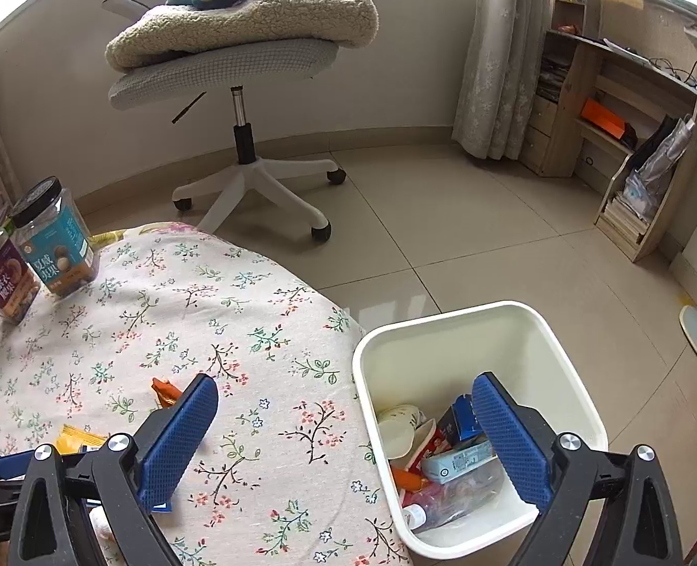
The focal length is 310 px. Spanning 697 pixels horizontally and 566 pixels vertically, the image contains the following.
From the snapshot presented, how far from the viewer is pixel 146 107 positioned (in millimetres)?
856

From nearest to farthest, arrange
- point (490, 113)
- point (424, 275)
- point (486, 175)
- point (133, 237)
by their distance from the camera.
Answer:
1. point (133, 237)
2. point (424, 275)
3. point (490, 113)
4. point (486, 175)

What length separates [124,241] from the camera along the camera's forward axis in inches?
15.70

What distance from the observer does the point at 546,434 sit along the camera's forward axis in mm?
67

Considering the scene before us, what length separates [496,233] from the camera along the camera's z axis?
86.2cm

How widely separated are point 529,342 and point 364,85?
3.856 ft

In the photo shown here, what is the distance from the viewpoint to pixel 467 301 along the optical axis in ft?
2.230

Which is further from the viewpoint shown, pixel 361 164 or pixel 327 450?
pixel 361 164

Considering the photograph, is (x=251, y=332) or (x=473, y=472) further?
(x=473, y=472)

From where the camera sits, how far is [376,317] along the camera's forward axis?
0.647 metres

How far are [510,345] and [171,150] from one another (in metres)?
1.276

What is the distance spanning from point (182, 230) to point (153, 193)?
33.32 inches

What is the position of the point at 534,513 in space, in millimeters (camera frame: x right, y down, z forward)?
(149, 183, 165)

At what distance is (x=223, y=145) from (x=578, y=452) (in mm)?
1318

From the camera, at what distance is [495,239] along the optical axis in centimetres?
84.2

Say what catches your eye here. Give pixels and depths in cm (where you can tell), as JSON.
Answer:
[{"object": "floral cloth", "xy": [205, 314], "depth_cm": 31.2}, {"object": "pale curtain", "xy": [493, 55], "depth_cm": 84.0}, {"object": "grey swivel chair", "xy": [225, 67], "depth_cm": 42.2}, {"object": "folded fleecy blanket", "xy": [250, 25]}, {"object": "floor", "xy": [474, 242], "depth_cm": 83.0}]

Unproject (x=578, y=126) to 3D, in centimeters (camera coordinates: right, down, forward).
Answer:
(107.1, -73.6, 102.9)

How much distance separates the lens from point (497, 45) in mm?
805
